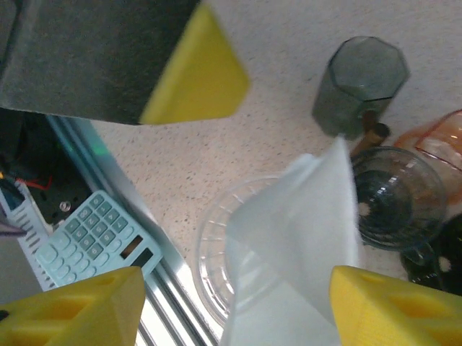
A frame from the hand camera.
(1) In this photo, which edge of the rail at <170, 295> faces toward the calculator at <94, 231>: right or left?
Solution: left
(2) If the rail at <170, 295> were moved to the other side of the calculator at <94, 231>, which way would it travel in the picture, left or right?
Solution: left
